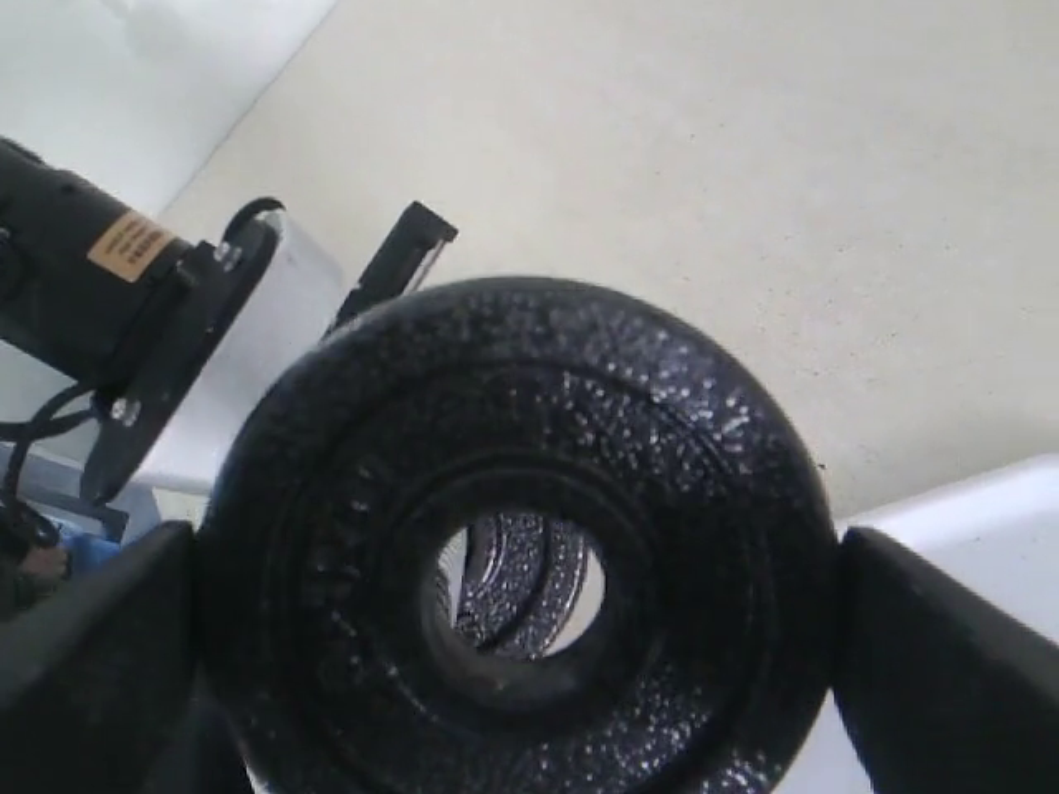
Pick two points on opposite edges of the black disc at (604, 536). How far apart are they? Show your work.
Physical size ≈ 7.3 cm
Endpoints: (199, 536), (833, 536)
Size in pixels = 833 - 199 = 634 px
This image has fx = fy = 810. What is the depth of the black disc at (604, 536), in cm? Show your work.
Depth = focal length * physical size / size in pixels = 810 * 7.3 / 634 = 9.3 cm
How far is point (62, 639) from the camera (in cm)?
7.3
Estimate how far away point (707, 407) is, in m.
0.092
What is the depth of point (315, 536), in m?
0.091
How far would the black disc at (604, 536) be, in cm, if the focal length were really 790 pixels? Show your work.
Depth = focal length * physical size / size in pixels = 790 * 7.3 / 634 = 9.1 cm
